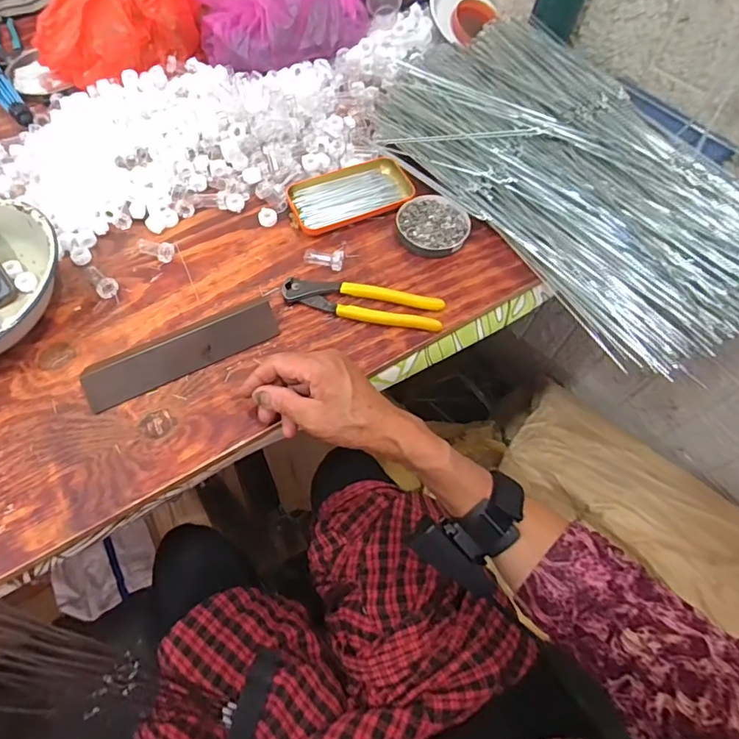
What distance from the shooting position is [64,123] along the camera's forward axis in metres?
0.599

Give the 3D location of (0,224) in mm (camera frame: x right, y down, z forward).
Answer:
(-417, -162, 492)

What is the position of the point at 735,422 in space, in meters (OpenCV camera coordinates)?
(0.543, 0.071, 0.861)

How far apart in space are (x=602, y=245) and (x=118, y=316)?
1.722 ft

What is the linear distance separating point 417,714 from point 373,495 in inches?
8.44

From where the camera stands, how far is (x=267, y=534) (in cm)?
112.4

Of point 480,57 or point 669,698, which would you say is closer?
point 669,698

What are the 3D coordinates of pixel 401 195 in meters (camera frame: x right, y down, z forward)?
(0.036, -0.214, 0.600)

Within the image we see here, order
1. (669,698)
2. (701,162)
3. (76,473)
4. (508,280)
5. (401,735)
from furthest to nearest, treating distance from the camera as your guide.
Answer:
(701,162) → (508,280) → (401,735) → (76,473) → (669,698)

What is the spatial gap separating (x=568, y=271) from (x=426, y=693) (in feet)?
1.412

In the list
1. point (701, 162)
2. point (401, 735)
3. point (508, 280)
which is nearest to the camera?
point (401, 735)

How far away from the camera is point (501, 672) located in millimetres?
528

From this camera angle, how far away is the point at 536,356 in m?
1.183

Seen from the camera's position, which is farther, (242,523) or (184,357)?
(242,523)

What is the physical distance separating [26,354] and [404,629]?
18.34 inches

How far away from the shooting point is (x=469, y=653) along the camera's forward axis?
52.5 cm

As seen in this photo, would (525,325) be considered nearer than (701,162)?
No

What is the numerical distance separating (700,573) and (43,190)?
0.972 m

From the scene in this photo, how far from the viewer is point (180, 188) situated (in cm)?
57.3

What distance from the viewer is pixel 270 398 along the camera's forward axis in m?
0.434

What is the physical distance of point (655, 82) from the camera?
0.663 meters

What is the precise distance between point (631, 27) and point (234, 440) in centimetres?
71.0

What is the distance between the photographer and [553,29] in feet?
2.191
